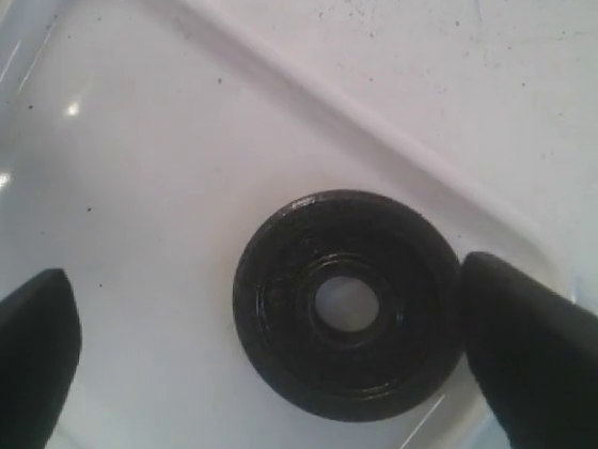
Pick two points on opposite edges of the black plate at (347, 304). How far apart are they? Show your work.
Physical size ~ 8.6 cm
Opposite edges: (347, 190), (347, 420)
Apparent size = 420 - 190 = 230 px
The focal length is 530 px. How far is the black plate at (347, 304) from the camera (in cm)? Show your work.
Distance from the camera = focal length * physical size / apparent size = 530 * 8.6 / 230 = 19.8 cm
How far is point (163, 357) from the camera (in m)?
0.23
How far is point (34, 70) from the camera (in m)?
0.24
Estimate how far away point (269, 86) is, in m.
0.21
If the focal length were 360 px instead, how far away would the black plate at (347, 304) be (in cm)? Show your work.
Distance from the camera = focal length * physical size / apparent size = 360 * 8.6 / 230 = 13.5 cm
